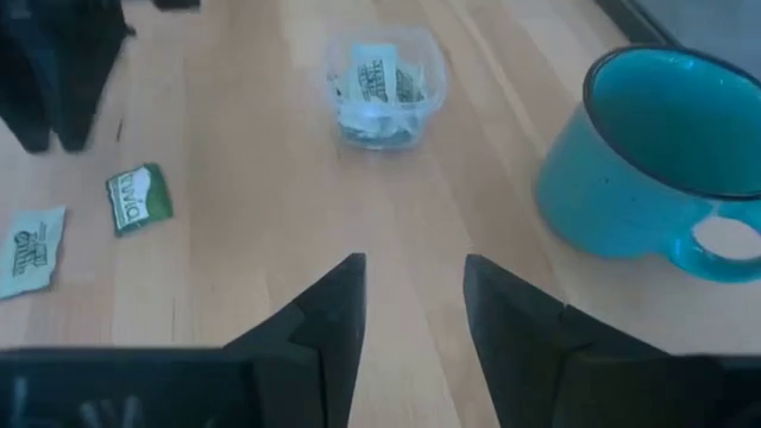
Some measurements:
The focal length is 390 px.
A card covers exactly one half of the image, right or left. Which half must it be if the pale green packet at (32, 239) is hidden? left
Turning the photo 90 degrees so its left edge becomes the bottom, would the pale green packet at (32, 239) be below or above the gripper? below
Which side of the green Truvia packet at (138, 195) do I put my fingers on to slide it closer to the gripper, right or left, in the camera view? left
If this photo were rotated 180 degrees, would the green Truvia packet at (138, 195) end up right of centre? yes
